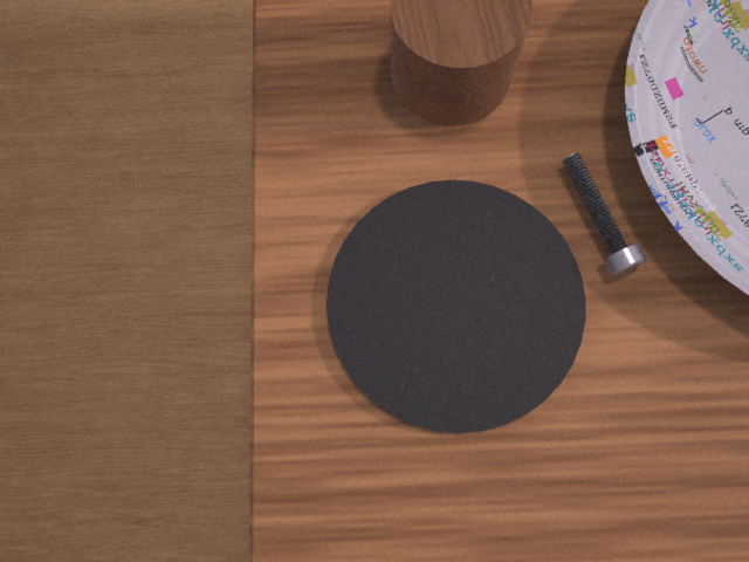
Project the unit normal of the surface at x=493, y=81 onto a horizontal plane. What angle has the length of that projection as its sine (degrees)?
about 90°
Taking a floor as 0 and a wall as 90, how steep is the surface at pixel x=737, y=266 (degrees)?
about 39°
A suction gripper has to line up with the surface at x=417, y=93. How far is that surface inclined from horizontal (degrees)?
about 90°
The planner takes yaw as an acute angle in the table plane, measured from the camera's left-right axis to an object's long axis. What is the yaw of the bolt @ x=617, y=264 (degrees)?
about 67°
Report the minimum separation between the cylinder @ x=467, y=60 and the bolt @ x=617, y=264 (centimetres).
about 3.7 cm
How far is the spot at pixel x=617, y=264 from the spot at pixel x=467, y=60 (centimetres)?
about 9.6 cm
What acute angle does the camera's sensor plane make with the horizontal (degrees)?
about 14°
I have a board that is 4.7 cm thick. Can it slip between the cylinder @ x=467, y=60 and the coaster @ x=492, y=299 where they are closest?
no
